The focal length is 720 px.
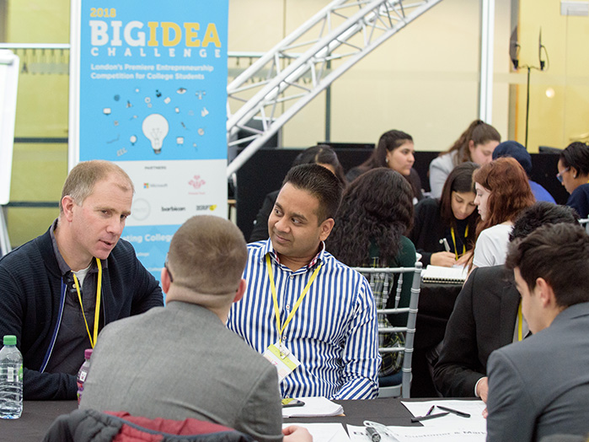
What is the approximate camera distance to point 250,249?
2406mm

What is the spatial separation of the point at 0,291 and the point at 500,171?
2.09 m

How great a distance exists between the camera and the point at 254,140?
6792mm

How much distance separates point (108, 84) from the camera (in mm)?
4068

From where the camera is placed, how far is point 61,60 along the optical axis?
4963mm

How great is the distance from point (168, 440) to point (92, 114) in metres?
3.24

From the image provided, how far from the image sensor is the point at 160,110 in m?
4.17

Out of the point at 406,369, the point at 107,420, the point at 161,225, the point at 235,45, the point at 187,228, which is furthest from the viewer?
the point at 235,45

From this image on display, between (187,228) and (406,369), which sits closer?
(187,228)

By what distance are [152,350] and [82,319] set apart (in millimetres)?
988

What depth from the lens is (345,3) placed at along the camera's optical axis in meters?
7.40

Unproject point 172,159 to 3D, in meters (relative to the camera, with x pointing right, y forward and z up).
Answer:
(-0.73, 4.24, 0.37)

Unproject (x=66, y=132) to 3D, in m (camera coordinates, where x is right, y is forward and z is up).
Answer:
(-1.59, 4.99, 0.62)

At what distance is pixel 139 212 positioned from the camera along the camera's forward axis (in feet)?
13.8

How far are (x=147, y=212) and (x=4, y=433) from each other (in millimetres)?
2601

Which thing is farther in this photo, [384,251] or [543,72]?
[543,72]

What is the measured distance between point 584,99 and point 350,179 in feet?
14.6

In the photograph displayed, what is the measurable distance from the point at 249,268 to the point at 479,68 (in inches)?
266

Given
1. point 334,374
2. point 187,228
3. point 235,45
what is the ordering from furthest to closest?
point 235,45 → point 334,374 → point 187,228

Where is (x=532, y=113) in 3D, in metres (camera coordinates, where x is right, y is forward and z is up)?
(2.78, 8.37, 1.25)

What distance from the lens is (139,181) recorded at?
13.8 ft

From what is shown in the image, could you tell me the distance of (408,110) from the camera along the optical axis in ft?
27.6

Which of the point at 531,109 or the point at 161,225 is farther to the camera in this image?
the point at 531,109
